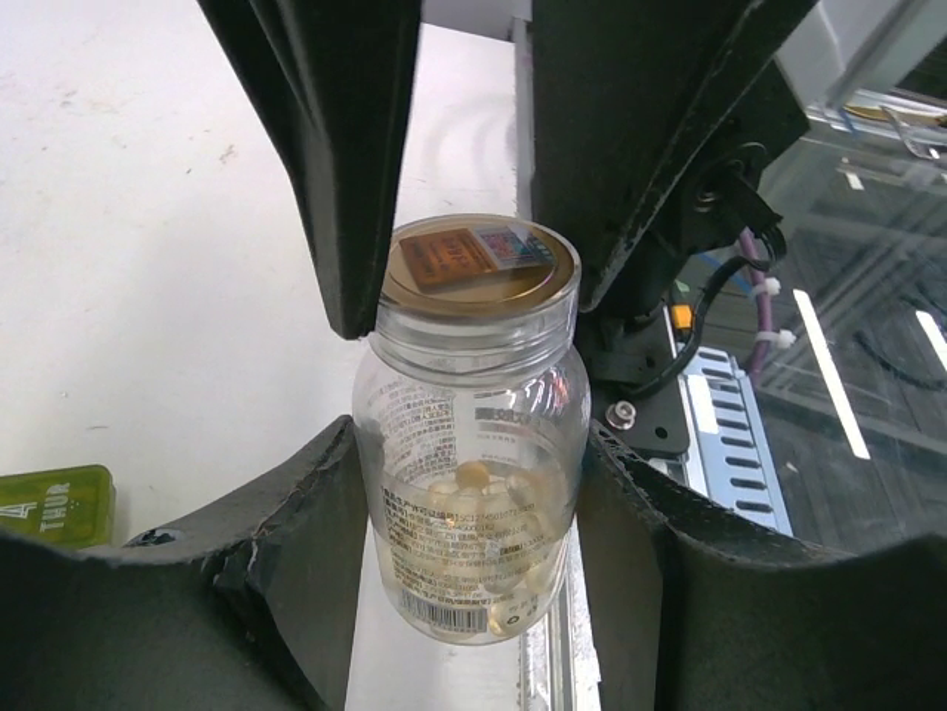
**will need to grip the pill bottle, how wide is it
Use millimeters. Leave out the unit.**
46

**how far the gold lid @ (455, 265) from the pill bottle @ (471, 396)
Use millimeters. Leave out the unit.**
23

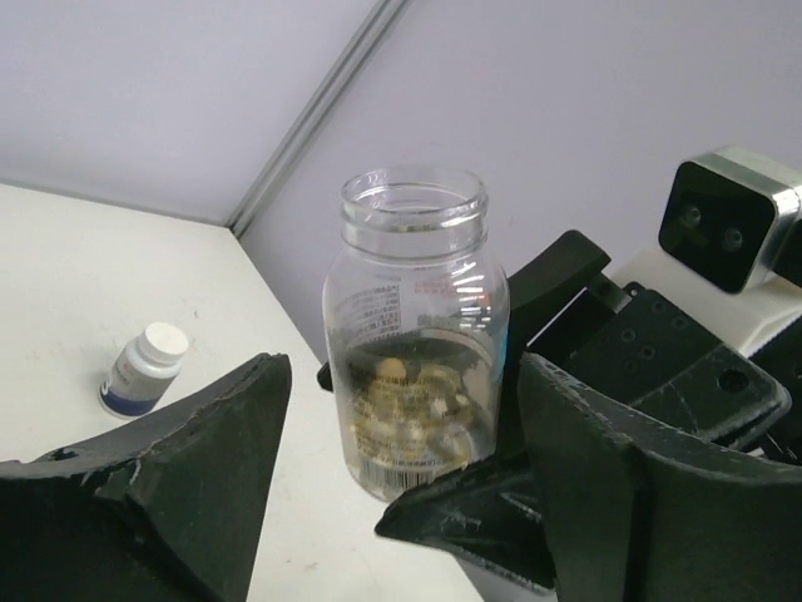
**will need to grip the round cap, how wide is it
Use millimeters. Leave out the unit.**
38

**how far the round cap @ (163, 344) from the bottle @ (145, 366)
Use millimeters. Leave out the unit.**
24

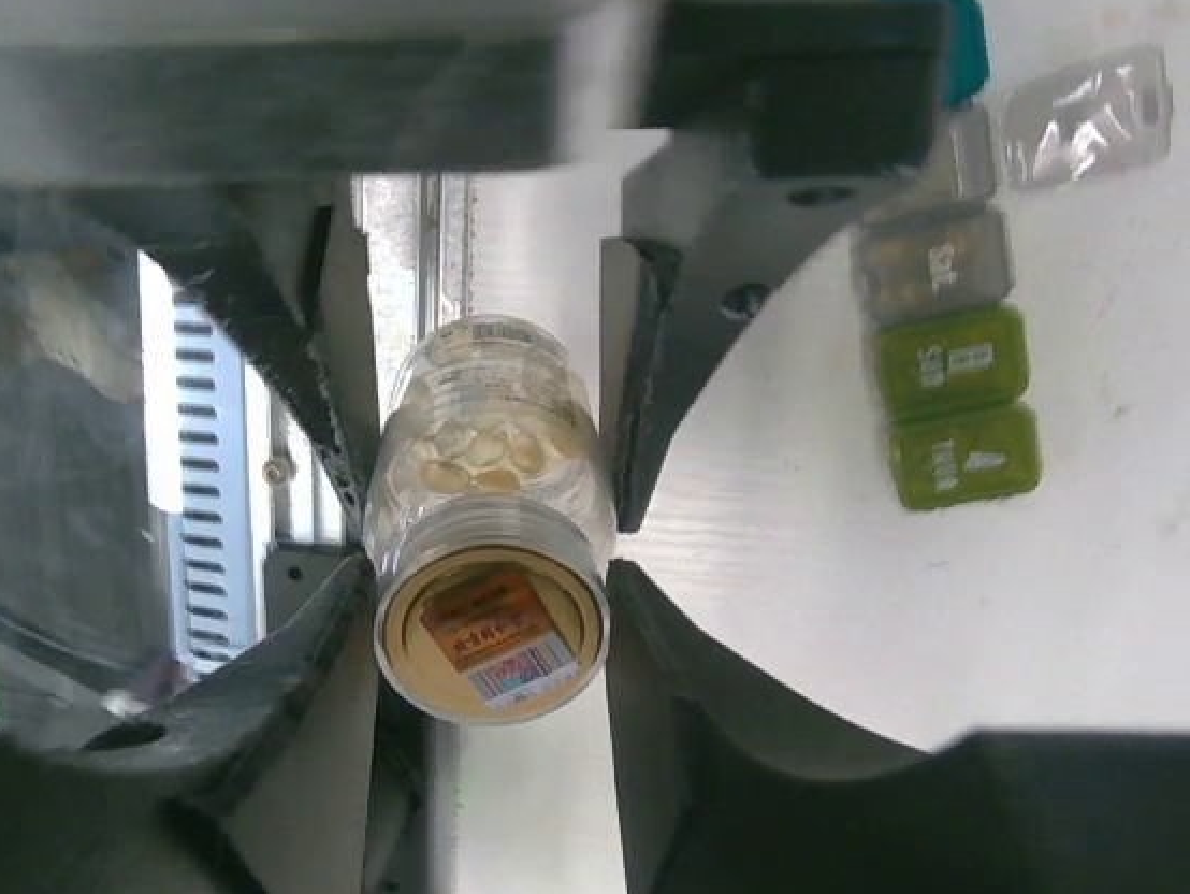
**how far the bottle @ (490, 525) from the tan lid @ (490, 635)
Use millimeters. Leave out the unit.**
19

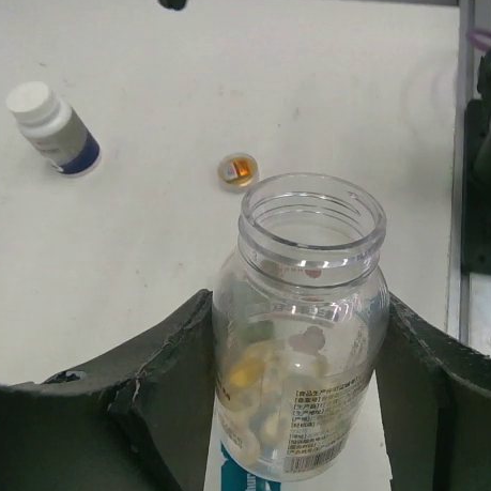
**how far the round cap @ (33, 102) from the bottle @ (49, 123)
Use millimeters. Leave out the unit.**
21

